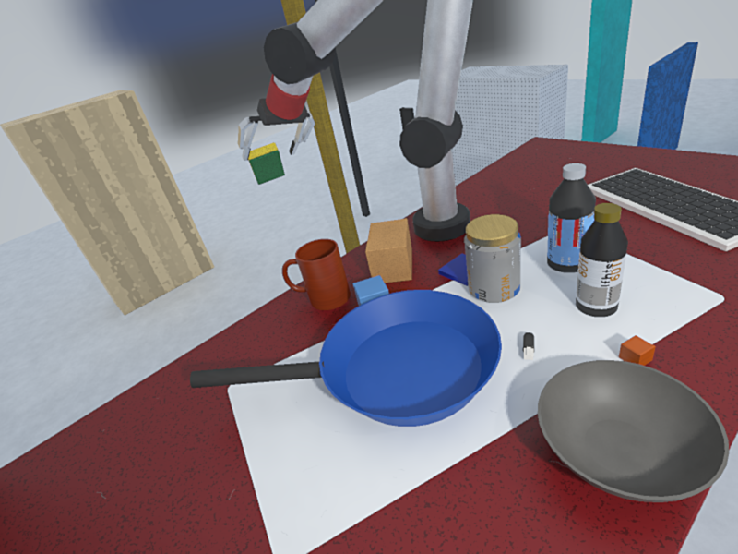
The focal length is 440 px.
Q: Estimate depth: the box at column 389, row 250. I need it in centimeters. A rough figure will do.
A: 75 cm.
Q: Give me the range from the camera to the plug at column 529, row 345. I need it in centimeters. A rough figure will do.
A: 58 cm.
Q: the depth at the block at column 636, row 351 in centimeters? A rough figure will do.
A: 52 cm.
Q: Which is closest to the camera between pixel column 666, row 471 and pixel column 643, row 198?
A: Pixel column 666, row 471.
Q: Quick one: depth of pixel column 150, row 289 in centimeters? A rough figure will do.
A: 250 cm.
Q: Pixel column 682, row 491 or the bottle at column 601, row 263, which one's closer?
A: Pixel column 682, row 491.
